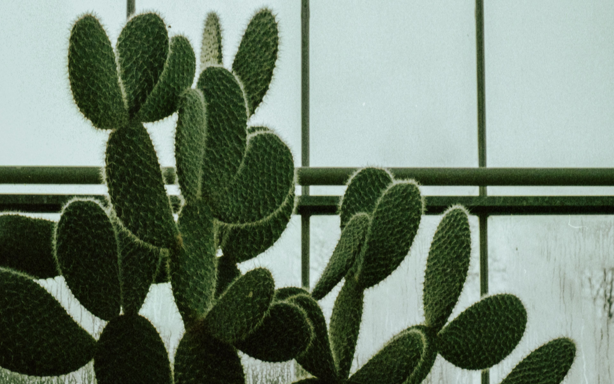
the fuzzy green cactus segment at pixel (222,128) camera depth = 119.4 centimetres
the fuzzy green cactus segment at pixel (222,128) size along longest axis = 21.0 centimetres
